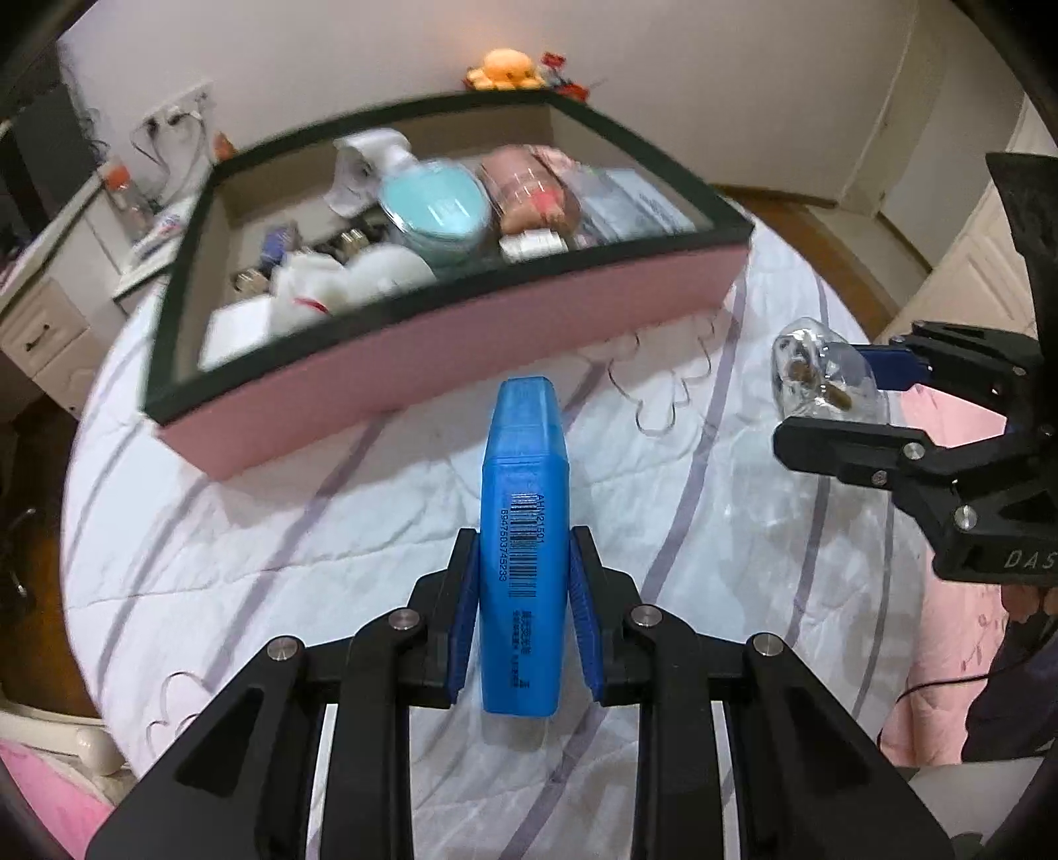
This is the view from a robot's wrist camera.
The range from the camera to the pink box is 6.0 inches.
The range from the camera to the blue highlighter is 4.5 inches.
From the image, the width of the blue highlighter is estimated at 1.0 inches.
